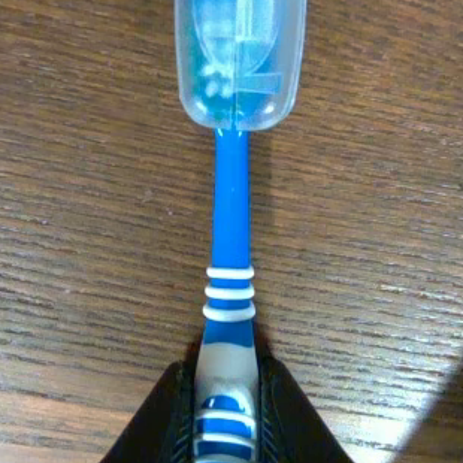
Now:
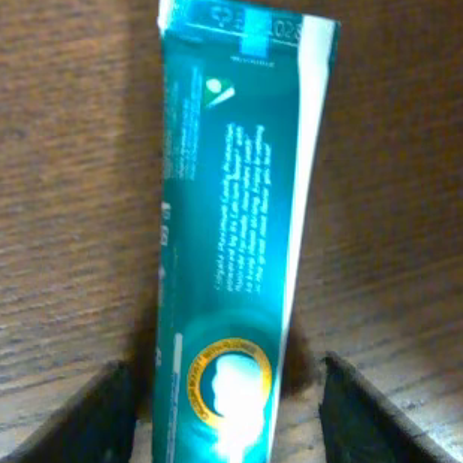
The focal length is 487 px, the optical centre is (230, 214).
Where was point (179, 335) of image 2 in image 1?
out of view
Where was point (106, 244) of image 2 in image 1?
out of view
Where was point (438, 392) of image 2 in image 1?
out of view
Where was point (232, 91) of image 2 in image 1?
out of view
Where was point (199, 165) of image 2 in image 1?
out of view
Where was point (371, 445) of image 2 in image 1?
on the gripper
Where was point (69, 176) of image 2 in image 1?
out of view
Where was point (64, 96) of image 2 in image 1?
out of view
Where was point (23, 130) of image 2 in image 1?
out of view
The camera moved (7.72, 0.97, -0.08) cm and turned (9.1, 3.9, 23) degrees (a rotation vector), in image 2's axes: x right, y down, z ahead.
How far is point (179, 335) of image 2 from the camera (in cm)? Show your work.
In image 1: out of view, so can't triangulate
Depth by eye ≈ 8.4 cm
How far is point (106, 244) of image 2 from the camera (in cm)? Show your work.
In image 1: out of view, so can't triangulate
Depth by eye ≈ 9.9 cm
